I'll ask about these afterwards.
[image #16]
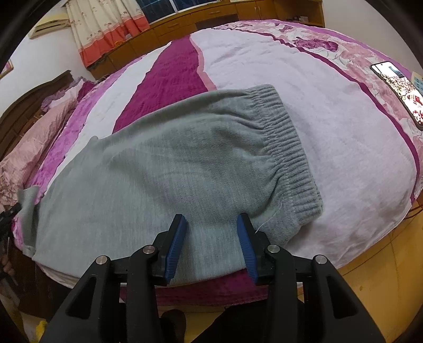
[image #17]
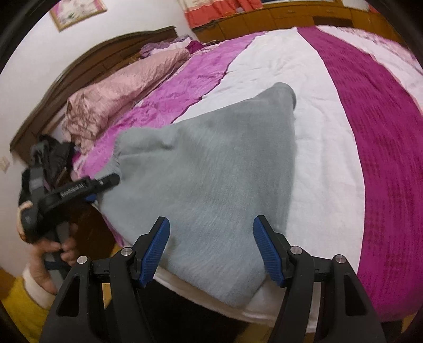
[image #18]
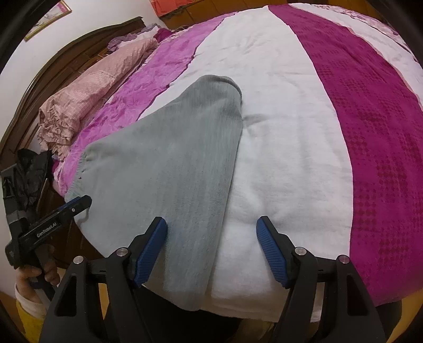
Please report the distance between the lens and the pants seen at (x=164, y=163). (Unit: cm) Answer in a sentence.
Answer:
The depth of the pants seen at (x=164, y=163) is 15.2cm.
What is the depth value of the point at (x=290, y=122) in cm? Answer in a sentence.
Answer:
From the lens, the point at (x=290, y=122) is about 12.4cm away.
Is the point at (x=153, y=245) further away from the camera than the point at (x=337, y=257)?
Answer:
Yes
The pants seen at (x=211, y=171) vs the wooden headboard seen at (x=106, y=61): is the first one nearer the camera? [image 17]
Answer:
Yes
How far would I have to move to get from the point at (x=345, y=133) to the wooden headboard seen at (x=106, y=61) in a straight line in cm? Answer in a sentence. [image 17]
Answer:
The 3D distance between the point at (x=345, y=133) and the wooden headboard seen at (x=106, y=61) comes to 156.1cm.
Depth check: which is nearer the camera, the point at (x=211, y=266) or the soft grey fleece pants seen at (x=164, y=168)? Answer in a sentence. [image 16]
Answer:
In the depth comparison of the point at (x=211, y=266) and the soft grey fleece pants seen at (x=164, y=168), the closer one is the point at (x=211, y=266).
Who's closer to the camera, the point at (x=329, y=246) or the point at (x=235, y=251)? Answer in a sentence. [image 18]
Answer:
Between the point at (x=329, y=246) and the point at (x=235, y=251), the one more in the foreground is the point at (x=329, y=246).
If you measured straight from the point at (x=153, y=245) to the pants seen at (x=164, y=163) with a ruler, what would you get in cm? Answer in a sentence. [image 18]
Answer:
The straight-line distance between the point at (x=153, y=245) and the pants seen at (x=164, y=163) is 8.4cm.
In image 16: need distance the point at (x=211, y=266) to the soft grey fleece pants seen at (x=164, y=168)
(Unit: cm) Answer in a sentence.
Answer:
The Euclidean distance from the point at (x=211, y=266) to the soft grey fleece pants seen at (x=164, y=168) measures 8.9cm.
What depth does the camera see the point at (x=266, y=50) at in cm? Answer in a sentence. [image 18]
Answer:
From where the picture was taken, the point at (x=266, y=50) is about 21.3cm away.
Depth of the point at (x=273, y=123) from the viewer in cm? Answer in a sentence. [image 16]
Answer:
The distance between the camera and the point at (x=273, y=123) comes out to 11.8cm.
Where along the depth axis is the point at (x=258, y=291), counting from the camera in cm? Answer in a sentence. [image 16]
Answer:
The point at (x=258, y=291) has a depth from the camera of 9.0cm.
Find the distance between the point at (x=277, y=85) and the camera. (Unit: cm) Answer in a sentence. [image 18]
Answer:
The estimated depth of the point at (x=277, y=85) from the camera is 15.8cm.
